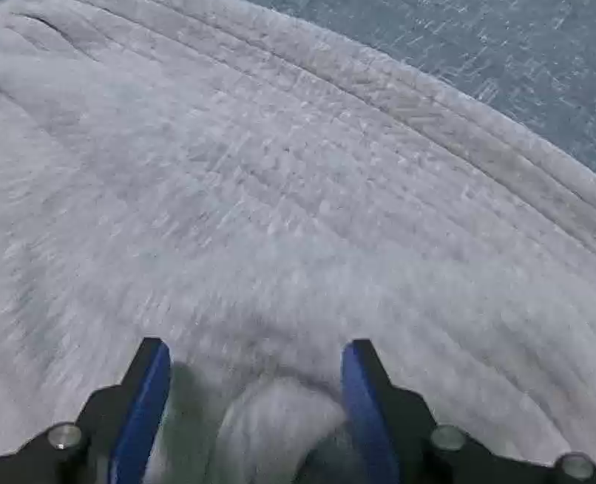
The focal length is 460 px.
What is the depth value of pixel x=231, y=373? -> Pixel x=231, y=373 lies at roughly 145 mm from the camera.
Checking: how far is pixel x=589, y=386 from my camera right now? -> The scene depth at pixel x=589, y=386 is 138 mm.
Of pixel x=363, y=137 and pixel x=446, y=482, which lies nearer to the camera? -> Between pixel x=363, y=137 and pixel x=446, y=482, the lens is nearest to pixel x=446, y=482.
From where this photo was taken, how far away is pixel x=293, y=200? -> Measured from the camera, pixel x=293, y=200 is 181 mm away.
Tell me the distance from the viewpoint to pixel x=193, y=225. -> Seen from the camera, pixel x=193, y=225 lies at a depth of 173 mm.
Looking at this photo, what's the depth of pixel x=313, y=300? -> The camera is separated from pixel x=313, y=300 by 153 mm.
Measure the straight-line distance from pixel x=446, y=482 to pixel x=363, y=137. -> The actual distance between pixel x=446, y=482 and pixel x=363, y=137 is close to 156 mm.
